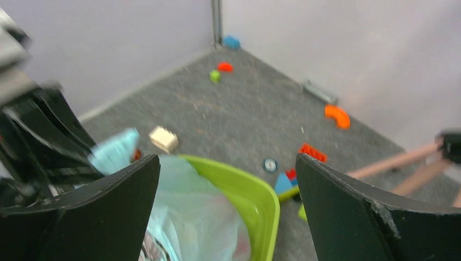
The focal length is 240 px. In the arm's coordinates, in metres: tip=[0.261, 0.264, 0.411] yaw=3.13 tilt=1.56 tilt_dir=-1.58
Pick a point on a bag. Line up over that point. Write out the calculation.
Bag: pixel (197, 232)
Going straight down, the gripper lands: below the image
Offset right in the image: about -0.046 m
Offset up in the image: about 0.018 m
Image right, in the arm's axes = (cos(yaw), sin(yaw)) = (cos(3.13), sin(3.13)) = (-1.000, 0.012)
Image up, in the arm's axes = (-sin(yaw), cos(yaw)) = (-0.012, -1.000)
Move = offset right * image right + offset up * image up = -0.046 * (-1.000, 0.012) + 0.018 * (-0.012, -1.000) = (0.046, -0.019) m
Target = tip + move = (0.261, 0.264) + (0.046, -0.019) = (0.307, 0.245) m
Length of the move = sqrt(0.046^2 + (-0.019)^2) = 0.050 m
Lined up to begin with (within 0.02 m)? 0.050 >= 0.02, so no
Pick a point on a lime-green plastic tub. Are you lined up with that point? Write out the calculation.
Lime-green plastic tub: pixel (250, 193)
Going straight down, the gripper lands: below the image
Offset right in the image: about 0.045 m
Offset up in the image: about 0.142 m
Image right, in the arm's axes = (cos(yaw), sin(yaw)) = (cos(3.13), sin(3.13)) = (-1.000, 0.012)
Image up, in the arm's axes = (-sin(yaw), cos(yaw)) = (-0.012, -1.000)
Move = offset right * image right + offset up * image up = 0.045 * (-1.000, 0.012) + 0.142 * (-0.012, -1.000) = (-0.047, -0.141) m
Target = tip + move = (0.261, 0.264) + (-0.047, -0.141) = (0.214, 0.123) m
Length of the move = sqrt((-0.047)^2 + (-0.141)^2) = 0.149 m
Lined up (within 0.02 m)? 0.149 >= 0.02, so no
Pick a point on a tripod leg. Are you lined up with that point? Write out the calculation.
Tripod leg: pixel (417, 155)
Going straight down, the gripper lands: below the image
Offset right in the image: about 0.263 m
Offset up in the image: about 0.099 m
Image right, in the arm's axes = (cos(yaw), sin(yaw)) = (cos(3.13), sin(3.13)) = (-1.000, 0.012)
Image up, in the arm's axes = (-sin(yaw), cos(yaw)) = (-0.012, -1.000)
Move = offset right * image right + offset up * image up = 0.263 * (-1.000, 0.012) + 0.099 * (-0.012, -1.000) = (-0.264, -0.096) m
Target = tip + move = (0.261, 0.264) + (-0.264, -0.096) = (-0.003, 0.168) m
Length of the move = sqrt((-0.264)^2 + (-0.096)^2) = 0.281 m
Lined up (within 0.02 m)? 0.281 >= 0.02, so no
